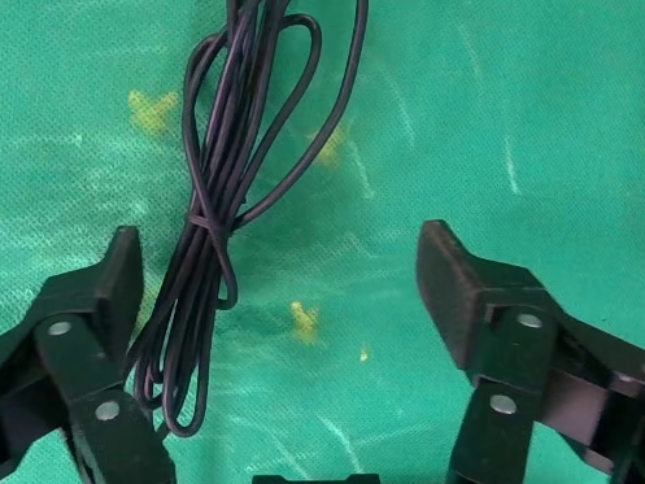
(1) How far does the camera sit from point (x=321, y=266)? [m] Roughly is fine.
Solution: 0.19
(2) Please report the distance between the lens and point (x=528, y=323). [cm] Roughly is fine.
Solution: 12
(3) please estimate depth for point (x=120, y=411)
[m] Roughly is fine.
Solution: 0.08
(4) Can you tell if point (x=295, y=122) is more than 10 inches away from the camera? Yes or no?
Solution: no
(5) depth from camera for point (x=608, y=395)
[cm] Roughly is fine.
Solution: 11
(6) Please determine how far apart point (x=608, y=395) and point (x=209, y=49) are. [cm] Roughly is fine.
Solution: 12
